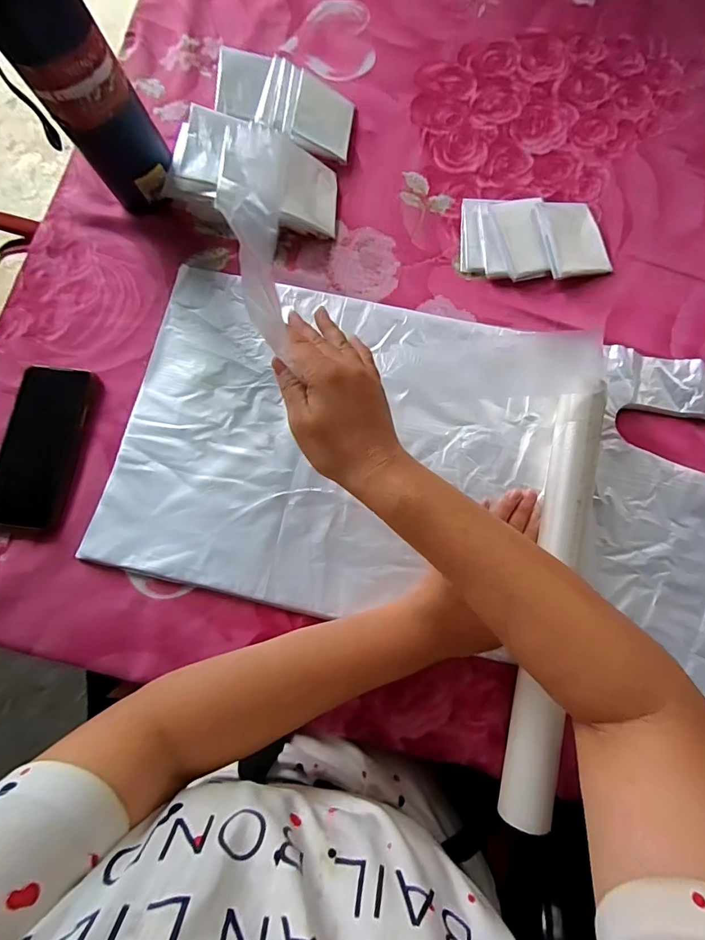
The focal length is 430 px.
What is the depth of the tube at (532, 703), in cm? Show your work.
Edge pixels: (579, 392), (523, 833)
Actual size ≈ 36.6 cm
Size in pixels = sqrt((579 - 523)^2 + (833 - 392)^2) = 445 px
Distance from the camera = focal length * actual size / size in pixels = 430 * 36.6 / 445 = 35.4 cm
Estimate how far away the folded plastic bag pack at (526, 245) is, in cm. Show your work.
Edge pixels: (459, 243), (604, 241)
Actual size ≈ 15.3 cm
Size in pixels = sqrt((604 - 459)^2 + (243 - 241)^2) = 145 px
Distance from the camera = focal length * actual size / size in pixels = 430 * 15.3 / 145 = 45.4 cm
